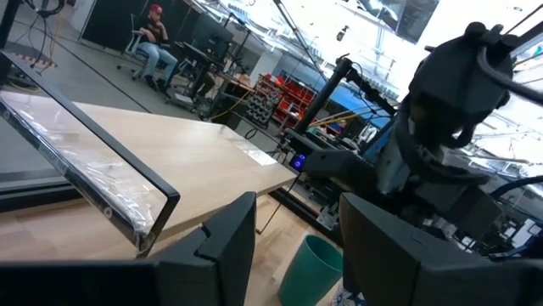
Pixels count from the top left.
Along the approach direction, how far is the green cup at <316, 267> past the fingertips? around 22.5 centimetres
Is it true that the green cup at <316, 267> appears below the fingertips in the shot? yes
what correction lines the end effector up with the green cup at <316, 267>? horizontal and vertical right 5.1 centimetres; down 23.4 centimetres
